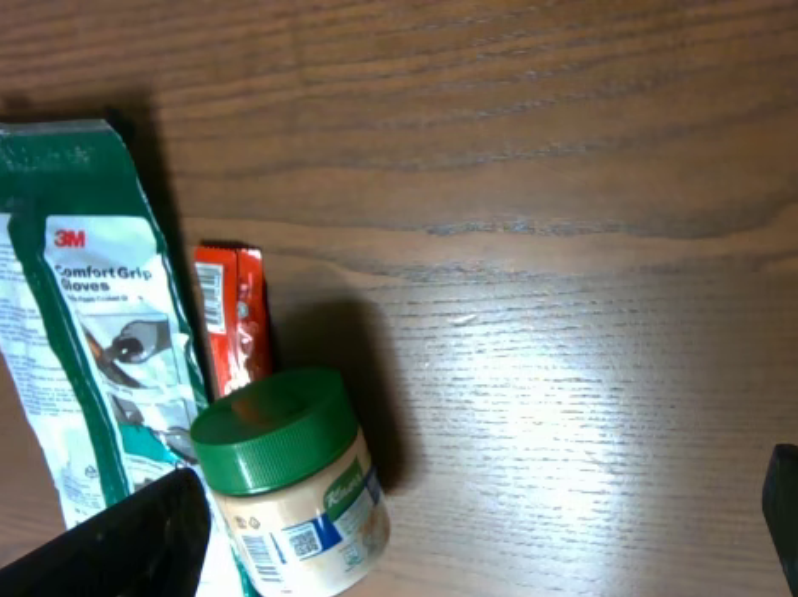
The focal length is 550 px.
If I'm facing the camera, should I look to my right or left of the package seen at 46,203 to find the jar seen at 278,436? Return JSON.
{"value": "left"}
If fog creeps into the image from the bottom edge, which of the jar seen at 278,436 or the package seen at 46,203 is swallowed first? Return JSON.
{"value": "the jar"}
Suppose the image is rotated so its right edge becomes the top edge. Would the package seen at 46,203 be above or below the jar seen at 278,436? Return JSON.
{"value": "below"}
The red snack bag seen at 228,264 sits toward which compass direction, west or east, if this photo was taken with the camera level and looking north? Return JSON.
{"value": "west"}
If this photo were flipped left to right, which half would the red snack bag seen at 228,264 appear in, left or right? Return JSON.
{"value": "right"}
